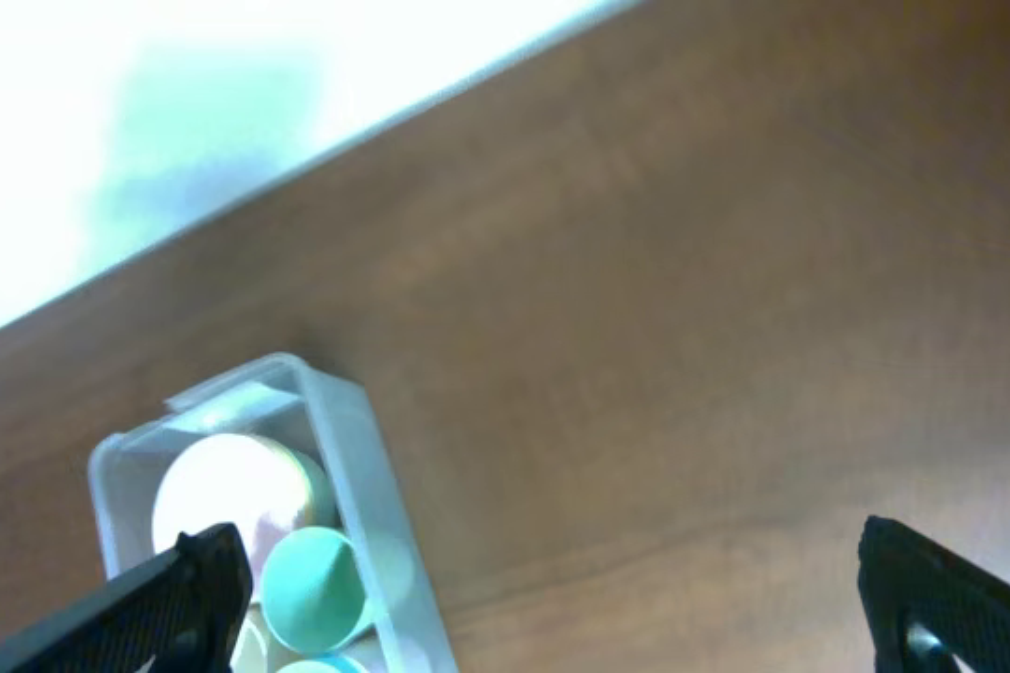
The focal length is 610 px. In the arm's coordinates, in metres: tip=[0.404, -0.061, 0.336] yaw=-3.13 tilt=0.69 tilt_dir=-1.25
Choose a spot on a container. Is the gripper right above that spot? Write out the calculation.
Container: pixel (279, 400)
Where the gripper would land: (663, 491)
Error right in the image ≈ -0.289 m
Error up in the image ≈ 0.065 m
Image right, in the arm's axes = (cos(yaw), sin(yaw)) = (cos(-3.13), sin(-3.13)) = (-1.000, -0.012)
Image up, in the arm's axes = (-sin(yaw), cos(yaw)) = (0.012, -1.000)
Move = error right × image right + error up × image up = -0.289 × (-1.000, -0.012) + 0.065 × (0.012, -1.000) = (0.290, -0.062) m
New position = tip + move = (0.404, -0.061) + (0.290, -0.062) = (0.694, -0.123) m
Length of the move = √(0.290² + (-0.062)²) = 0.297 m
Lined up (within 0.02 m)? 0.297 ≥ 0.02, so no
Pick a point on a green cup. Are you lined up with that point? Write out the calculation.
Green cup: pixel (313, 591)
Where the gripper would land: (663, 491)
Error right in the image ≈ -0.228 m
Error up in the image ≈ -0.066 m
Image right, in the arm's axes = (cos(yaw), sin(yaw)) = (cos(-3.13), sin(-3.13)) = (-1.000, -0.012)
Image up, in the arm's axes = (-sin(yaw), cos(yaw)) = (0.012, -1.000)
Move = error right × image right + error up × image up = -0.228 × (-1.000, -0.012) + (-0.066) × (0.012, -1.000) = (0.227, 0.069) m
New position = tip + move = (0.404, -0.061) + (0.227, 0.069) = (0.631, 0.008) m
Length of the move = √(0.227² + 0.069²) = 0.237 m
Lined up (within 0.02 m)? 0.237 ≥ 0.02, so no
